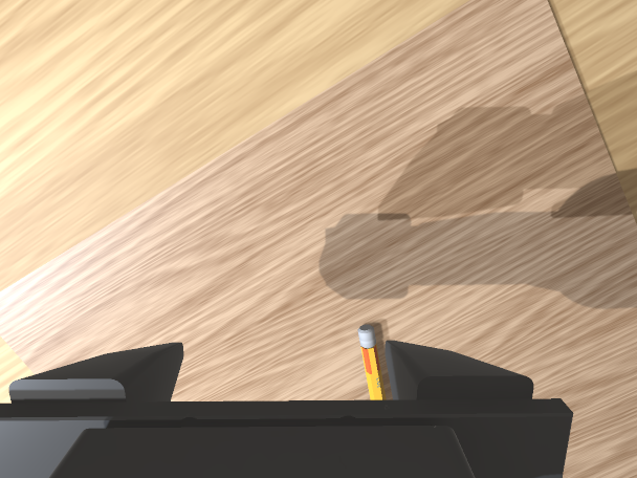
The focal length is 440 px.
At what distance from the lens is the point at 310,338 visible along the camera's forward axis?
0.712 feet

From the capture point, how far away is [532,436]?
9.7cm

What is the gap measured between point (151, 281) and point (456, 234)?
0.469 feet

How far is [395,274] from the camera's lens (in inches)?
8.19

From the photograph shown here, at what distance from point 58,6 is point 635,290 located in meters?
0.283

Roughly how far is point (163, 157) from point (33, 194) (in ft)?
0.204

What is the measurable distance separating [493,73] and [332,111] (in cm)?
6.8

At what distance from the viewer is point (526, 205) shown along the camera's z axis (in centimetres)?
20.0

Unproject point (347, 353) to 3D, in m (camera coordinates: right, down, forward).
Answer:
(0.014, 0.057, 0.220)

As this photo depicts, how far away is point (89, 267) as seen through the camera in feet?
0.670

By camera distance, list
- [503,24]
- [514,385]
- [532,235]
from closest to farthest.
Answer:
[514,385], [503,24], [532,235]

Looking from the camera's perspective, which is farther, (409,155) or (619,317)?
(619,317)

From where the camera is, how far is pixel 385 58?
0.180 metres

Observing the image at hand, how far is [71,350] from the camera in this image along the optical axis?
0.216 metres

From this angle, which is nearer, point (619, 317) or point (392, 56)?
point (392, 56)

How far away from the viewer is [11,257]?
204 mm

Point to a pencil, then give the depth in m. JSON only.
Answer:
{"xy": [371, 363], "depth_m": 0.213}

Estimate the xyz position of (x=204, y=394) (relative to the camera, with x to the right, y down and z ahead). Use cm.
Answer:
(-5.8, 7.9, 22.5)
